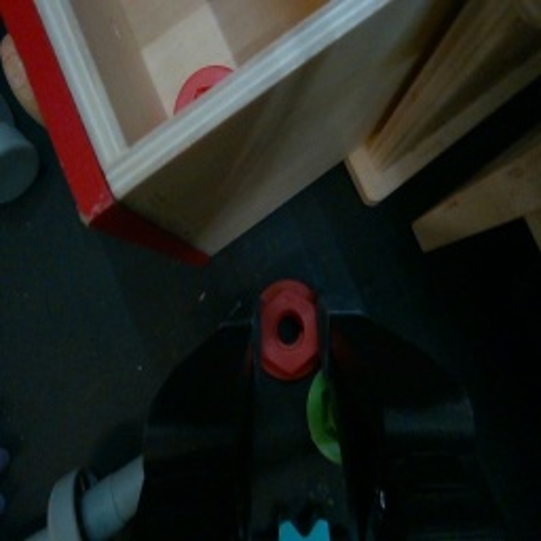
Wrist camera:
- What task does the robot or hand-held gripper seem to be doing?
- Picking up toy hardware pieces
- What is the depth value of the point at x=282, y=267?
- 15.8 centimeters
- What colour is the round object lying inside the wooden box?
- Red
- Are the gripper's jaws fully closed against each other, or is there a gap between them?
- There is a gap between them
